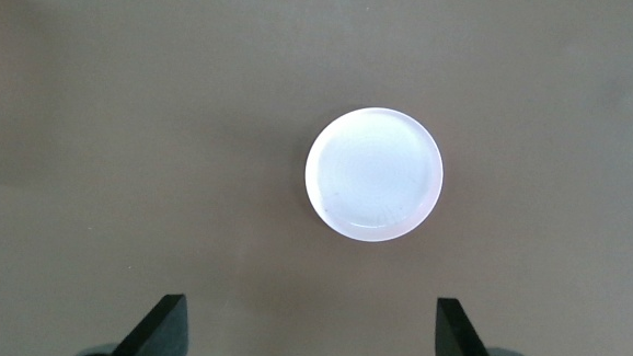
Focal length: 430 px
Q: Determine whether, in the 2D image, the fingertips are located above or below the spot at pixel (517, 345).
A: above
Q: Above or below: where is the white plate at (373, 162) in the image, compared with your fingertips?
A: above
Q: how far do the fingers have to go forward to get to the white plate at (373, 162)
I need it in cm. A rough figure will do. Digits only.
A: 42
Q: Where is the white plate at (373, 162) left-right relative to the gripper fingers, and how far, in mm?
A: right: 57
